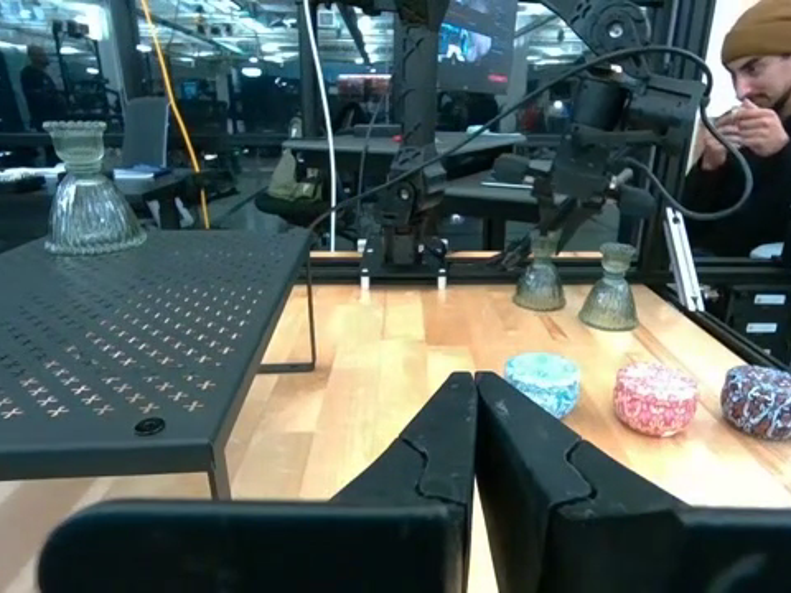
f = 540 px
Query: How much more must the gripper move forward for its fingers to be level with the pink holder at pixel (x=655, y=389)? No need to be exact.
Result: roughly 27 cm
Query: Side of the pink holder at pixel (x=655, y=389) with respect to the end effector: left or right?
Result: right
